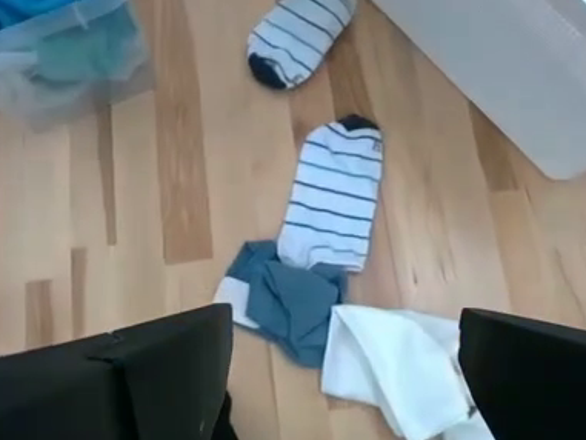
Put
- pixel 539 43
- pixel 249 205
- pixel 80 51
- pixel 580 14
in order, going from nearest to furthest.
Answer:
pixel 580 14 < pixel 539 43 < pixel 80 51 < pixel 249 205

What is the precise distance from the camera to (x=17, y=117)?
0.465 metres

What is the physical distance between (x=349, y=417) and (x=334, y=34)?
366 millimetres

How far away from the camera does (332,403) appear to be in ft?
1.407

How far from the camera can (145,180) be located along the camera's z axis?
490 mm

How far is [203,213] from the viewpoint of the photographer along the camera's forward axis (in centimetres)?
47.9

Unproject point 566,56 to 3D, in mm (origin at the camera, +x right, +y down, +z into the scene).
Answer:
(178, -106, 327)

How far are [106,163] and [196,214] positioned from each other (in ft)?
0.343

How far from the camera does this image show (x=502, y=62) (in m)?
0.398

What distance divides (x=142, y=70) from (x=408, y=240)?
0.978 ft

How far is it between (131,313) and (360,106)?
0.295 meters

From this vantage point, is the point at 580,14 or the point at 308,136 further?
the point at 308,136

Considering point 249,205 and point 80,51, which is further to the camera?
point 249,205

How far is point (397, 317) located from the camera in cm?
42.1

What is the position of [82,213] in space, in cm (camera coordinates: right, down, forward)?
(-20.2, -0.6, 48.3)

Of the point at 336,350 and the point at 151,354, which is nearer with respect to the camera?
the point at 151,354

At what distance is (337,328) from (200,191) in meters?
0.184

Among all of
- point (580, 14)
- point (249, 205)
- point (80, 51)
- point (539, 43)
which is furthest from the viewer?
point (249, 205)

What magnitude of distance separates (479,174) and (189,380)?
17.58 inches

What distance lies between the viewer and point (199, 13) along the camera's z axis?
54.0cm

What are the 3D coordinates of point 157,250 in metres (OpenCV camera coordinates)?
(-0.126, 0.029, 0.470)

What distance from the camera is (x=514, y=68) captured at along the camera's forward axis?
39.0 centimetres

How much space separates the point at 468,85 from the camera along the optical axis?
480 mm
